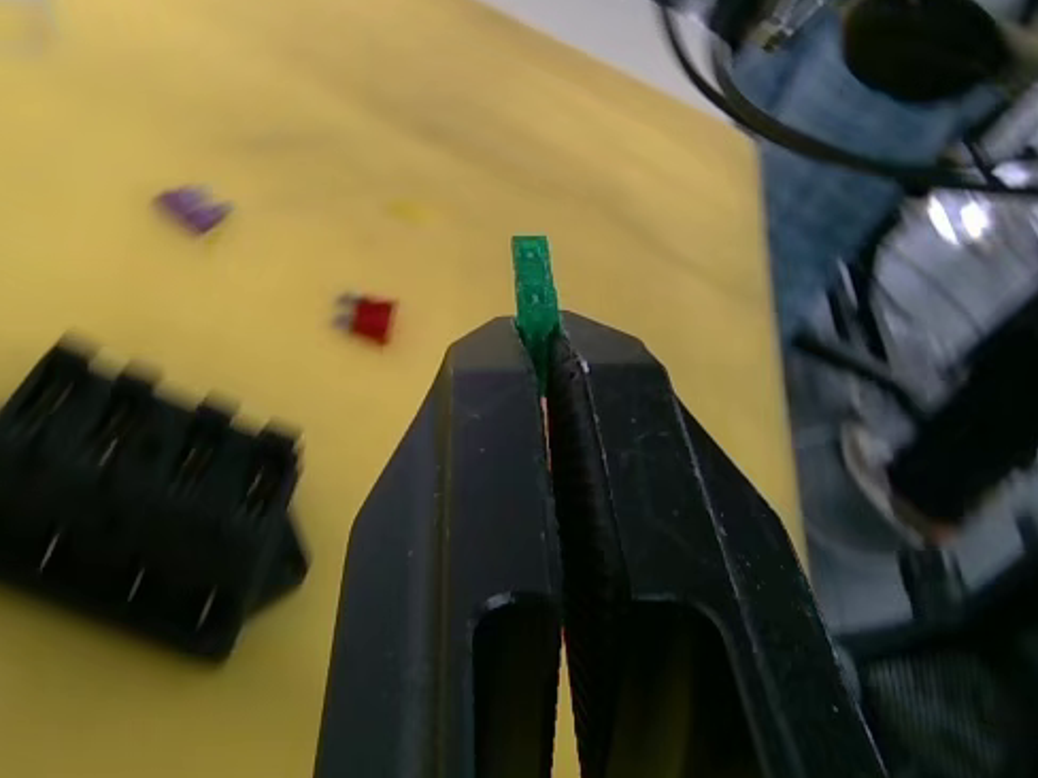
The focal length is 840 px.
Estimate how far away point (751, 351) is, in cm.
35.3
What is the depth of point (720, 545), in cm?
6.2
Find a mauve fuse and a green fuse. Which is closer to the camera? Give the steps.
Mauve fuse: pixel (192, 211), depth ~ 27.0 cm
Green fuse: pixel (532, 290), depth ~ 9.9 cm
Depths: 9.9 < 27.0
Closer to the camera: green fuse
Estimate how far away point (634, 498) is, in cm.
6.5
